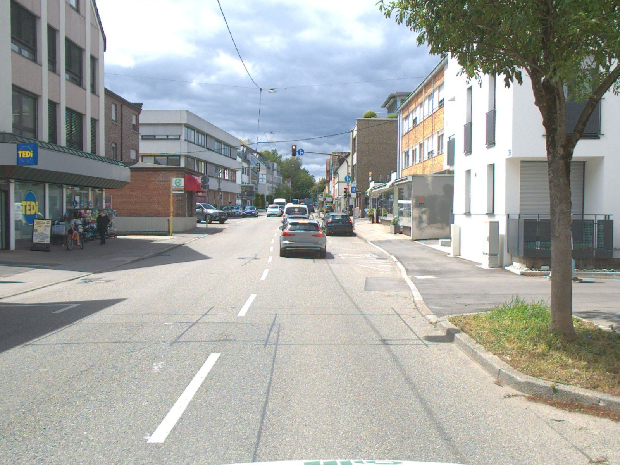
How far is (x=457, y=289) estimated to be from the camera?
14.2 meters

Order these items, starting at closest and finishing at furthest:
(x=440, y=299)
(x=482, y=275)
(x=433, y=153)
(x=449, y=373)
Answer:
(x=449, y=373) < (x=440, y=299) < (x=482, y=275) < (x=433, y=153)

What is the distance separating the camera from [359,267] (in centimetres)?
2091

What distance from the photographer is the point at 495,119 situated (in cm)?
2044

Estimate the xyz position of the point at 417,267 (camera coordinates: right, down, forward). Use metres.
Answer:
(3.36, 1.05, 19.42)

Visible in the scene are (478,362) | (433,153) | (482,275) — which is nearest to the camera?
(478,362)

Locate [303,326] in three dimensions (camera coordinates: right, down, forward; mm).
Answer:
(-98, 1350, 9489)

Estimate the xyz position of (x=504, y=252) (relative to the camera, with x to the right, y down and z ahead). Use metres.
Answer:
(6.00, 0.57, 19.22)

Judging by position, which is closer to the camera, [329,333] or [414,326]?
[329,333]

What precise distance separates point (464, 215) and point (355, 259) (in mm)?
4495

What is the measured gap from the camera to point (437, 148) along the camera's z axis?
40599 mm

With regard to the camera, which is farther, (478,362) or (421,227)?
(421,227)

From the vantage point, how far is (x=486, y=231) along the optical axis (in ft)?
63.9

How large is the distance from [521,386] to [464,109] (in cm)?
1953

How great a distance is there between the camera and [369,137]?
7183 centimetres

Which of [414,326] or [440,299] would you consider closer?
[414,326]

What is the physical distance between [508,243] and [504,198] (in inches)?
51.7

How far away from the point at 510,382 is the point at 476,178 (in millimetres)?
16881

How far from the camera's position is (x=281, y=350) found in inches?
301

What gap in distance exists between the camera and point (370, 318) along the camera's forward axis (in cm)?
1015

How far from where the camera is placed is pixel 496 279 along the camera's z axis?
1619cm

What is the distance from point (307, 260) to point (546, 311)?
1490cm

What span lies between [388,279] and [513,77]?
10.1 metres
